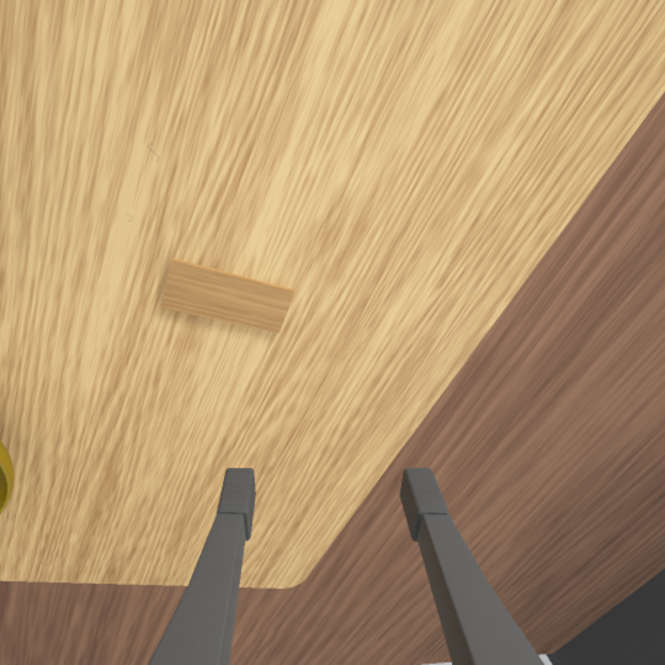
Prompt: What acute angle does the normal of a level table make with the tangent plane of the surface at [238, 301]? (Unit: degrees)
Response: 90°

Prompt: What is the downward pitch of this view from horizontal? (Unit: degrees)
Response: 55°

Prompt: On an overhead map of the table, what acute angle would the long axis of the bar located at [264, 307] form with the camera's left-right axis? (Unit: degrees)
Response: 23°

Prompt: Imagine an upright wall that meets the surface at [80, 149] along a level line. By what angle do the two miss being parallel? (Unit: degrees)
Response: 90°

